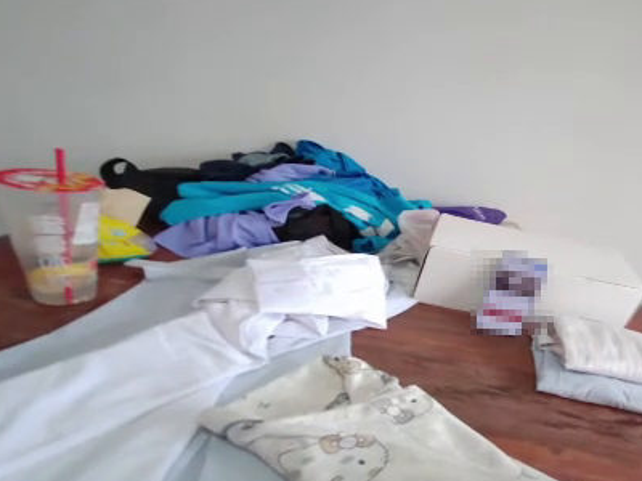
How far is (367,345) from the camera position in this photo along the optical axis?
61.4 centimetres

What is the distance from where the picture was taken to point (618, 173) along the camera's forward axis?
1.026m

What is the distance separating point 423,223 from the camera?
848 millimetres

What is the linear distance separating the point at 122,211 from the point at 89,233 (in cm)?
19.1

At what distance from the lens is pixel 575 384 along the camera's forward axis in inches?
19.89

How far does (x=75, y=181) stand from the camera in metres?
0.630

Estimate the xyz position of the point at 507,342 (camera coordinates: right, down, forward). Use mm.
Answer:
(255, 189, 658)

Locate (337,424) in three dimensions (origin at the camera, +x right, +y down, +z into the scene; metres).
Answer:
(0.010, 0.204, 0.414)

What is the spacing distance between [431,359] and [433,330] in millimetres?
85

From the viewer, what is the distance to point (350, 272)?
689 mm

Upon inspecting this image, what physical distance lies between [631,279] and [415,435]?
478mm

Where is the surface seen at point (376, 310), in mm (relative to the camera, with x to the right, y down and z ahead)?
(69, 121, 660)

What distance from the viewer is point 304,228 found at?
840 mm

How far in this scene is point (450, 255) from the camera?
691 mm

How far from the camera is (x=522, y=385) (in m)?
0.537

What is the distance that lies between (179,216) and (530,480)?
2.302 feet

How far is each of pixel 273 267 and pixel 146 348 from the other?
0.621 ft
